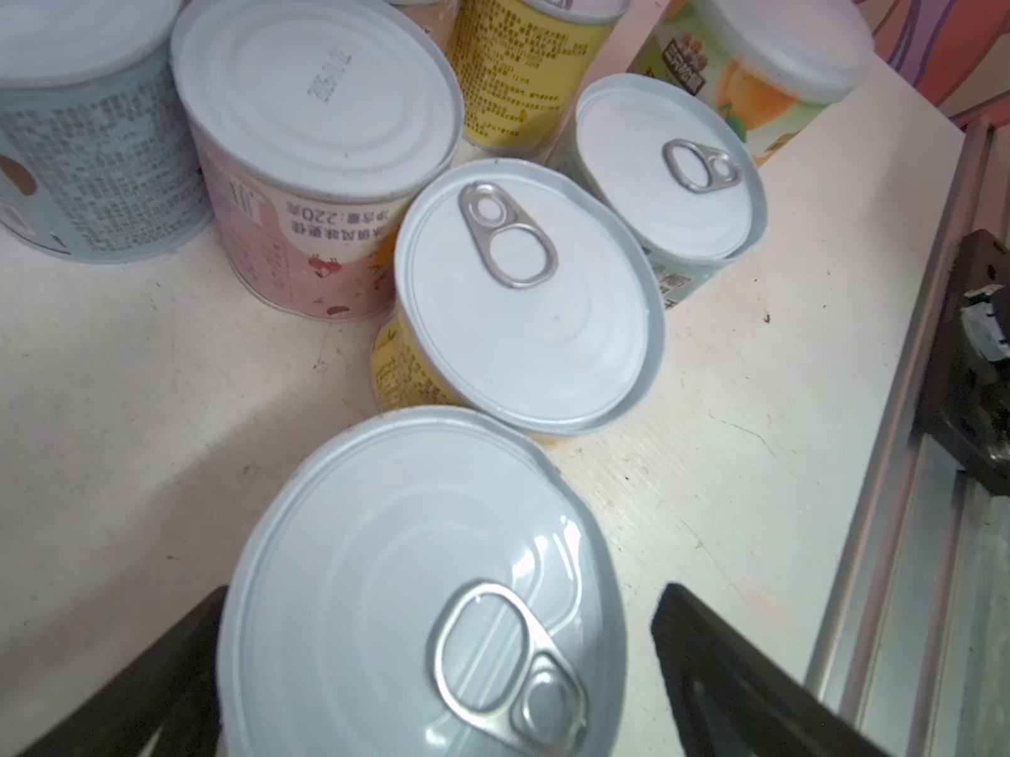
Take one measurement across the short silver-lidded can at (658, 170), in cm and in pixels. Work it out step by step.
Real size ≈ 7.4 cm
Edge pixels: (590, 87), (735, 262)
Size in pixels = sqrt((735 - 590)^2 + (262 - 87)^2) = 227 px
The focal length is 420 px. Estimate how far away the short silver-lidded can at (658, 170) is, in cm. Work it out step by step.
Distance from the camera = focal length * real size / size in pixels = 420 * 7.4 / 227 = 13.7 cm
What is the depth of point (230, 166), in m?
0.102
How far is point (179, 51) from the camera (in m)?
0.103
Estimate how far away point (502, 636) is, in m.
0.079
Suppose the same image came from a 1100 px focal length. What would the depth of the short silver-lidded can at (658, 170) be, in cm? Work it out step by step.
Distance from the camera = focal length * real size / size in pixels = 1100 * 7.4 / 227 = 35.9 cm
